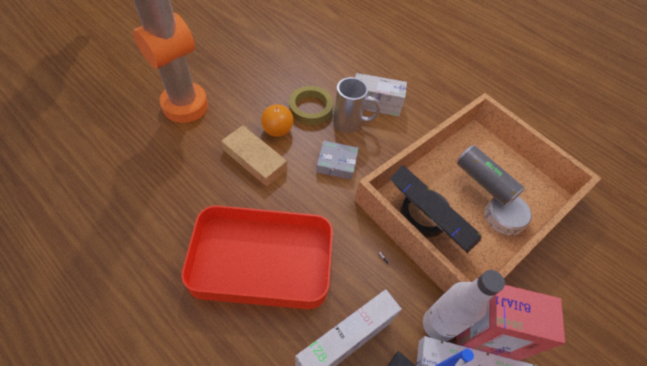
Operator: Going by depth from the camera, is the box @ 337,159 the nearer one relative to pixel 501,307? Format: JSON
Robot: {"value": false}
Operator: I want to know how far the can @ 508,216 is from the box @ 337,159. I need it in mm. A rough figure will do. Format: JSON
Robot: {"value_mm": 364}
Operator: What distance is pixel 113,279 from the camera at (mm)? A rough figure will do. Format: JSON
Robot: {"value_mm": 727}
Operator: Pixel 374,329 and pixel 501,307: distance (mm)? A rough figure will do. Format: JSON
Robot: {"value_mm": 186}
Operator: Between pixel 420,277 and pixel 414,247, what's the distance (mm)? A rough figure will do. Format: JSON
Robot: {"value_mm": 62}
